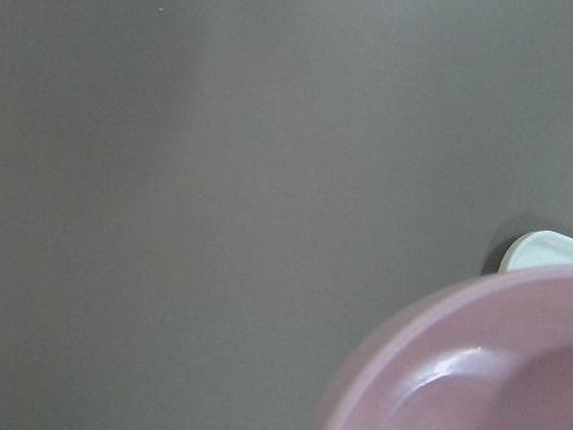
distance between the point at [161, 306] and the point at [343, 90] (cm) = 16.6
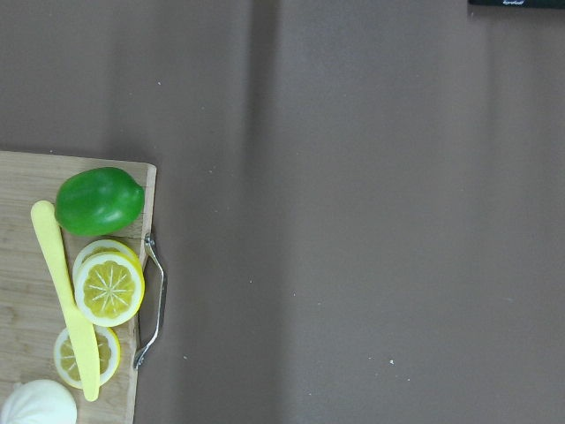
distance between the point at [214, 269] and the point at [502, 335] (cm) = 24.5
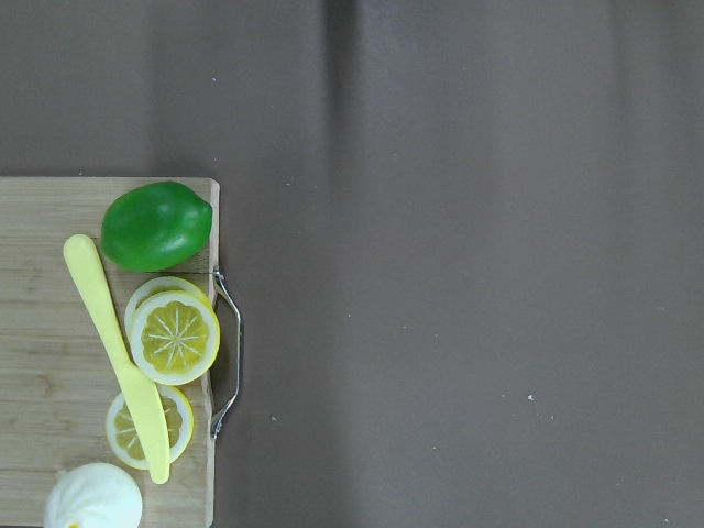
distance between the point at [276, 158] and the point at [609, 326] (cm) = 25.8
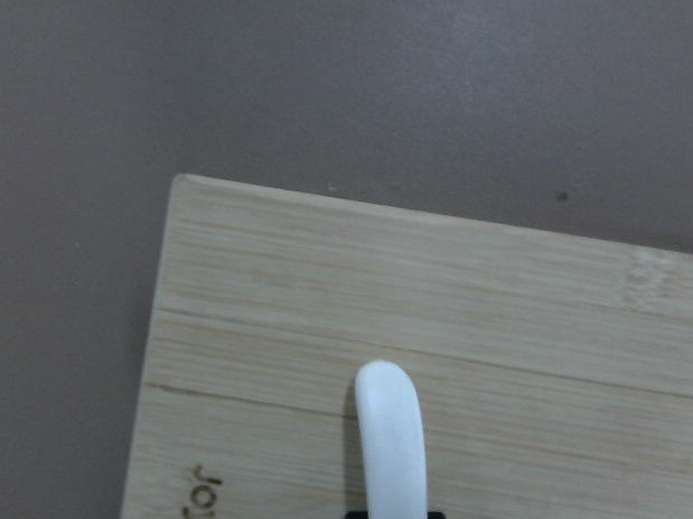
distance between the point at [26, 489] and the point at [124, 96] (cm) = 13.4
